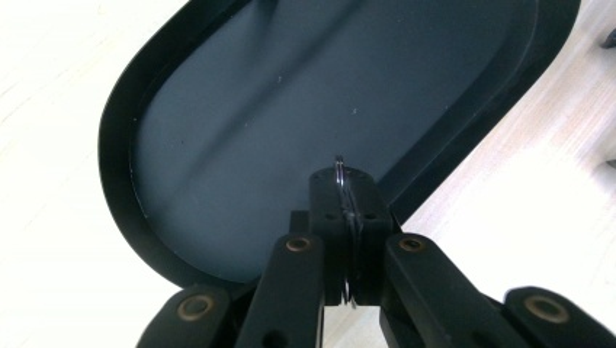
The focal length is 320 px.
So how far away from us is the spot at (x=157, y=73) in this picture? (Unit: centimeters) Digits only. 17.9
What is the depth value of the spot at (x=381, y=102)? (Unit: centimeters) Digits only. 19.5
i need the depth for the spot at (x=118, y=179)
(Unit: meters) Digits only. 0.164
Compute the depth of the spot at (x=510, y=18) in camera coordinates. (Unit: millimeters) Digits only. 206
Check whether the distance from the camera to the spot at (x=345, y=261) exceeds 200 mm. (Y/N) N
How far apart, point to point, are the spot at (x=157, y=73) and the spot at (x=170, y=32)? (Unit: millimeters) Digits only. 27
